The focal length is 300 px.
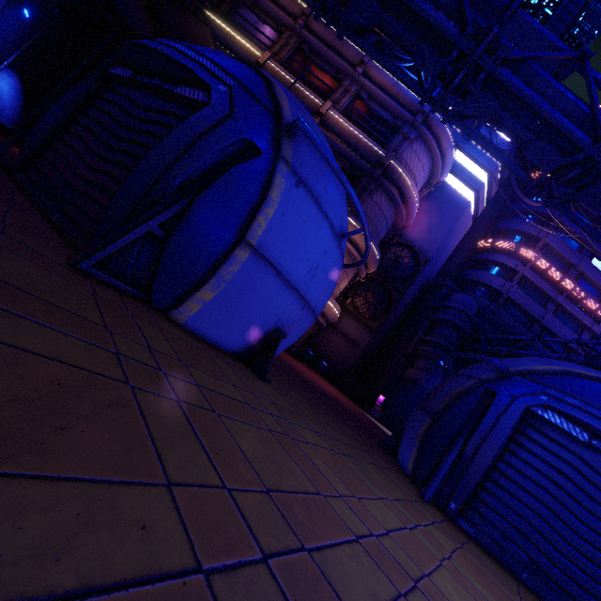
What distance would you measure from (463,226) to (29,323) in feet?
114

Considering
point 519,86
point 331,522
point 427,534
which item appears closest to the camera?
point 331,522

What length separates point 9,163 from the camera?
785 cm

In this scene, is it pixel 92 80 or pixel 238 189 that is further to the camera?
pixel 92 80

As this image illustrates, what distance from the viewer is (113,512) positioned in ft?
3.90

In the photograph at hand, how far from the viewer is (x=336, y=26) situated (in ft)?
35.7

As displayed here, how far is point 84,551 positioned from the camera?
3.26 feet

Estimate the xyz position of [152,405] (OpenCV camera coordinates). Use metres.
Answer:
(-1.04, 0.74, 2.12)

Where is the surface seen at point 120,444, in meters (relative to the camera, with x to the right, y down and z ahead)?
(-0.93, 0.74, 1.55)

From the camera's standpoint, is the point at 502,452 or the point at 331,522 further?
the point at 502,452

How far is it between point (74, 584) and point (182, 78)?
250 inches

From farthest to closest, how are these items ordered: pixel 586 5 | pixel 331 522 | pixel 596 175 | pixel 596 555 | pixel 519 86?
pixel 586 5 → pixel 596 175 → pixel 519 86 → pixel 596 555 → pixel 331 522

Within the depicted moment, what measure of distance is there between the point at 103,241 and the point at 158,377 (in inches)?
90.9

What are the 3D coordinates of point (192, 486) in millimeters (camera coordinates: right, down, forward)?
(-591, 1024, 1651)

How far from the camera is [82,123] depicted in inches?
246

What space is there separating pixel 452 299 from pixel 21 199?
26.7 meters

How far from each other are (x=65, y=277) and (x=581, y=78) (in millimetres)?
122937

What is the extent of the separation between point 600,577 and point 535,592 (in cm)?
117

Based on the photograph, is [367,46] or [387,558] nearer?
[387,558]

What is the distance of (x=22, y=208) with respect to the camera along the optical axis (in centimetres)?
455

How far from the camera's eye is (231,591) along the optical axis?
125cm

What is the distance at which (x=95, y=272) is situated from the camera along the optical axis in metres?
3.88

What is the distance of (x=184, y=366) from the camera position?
3.31 m
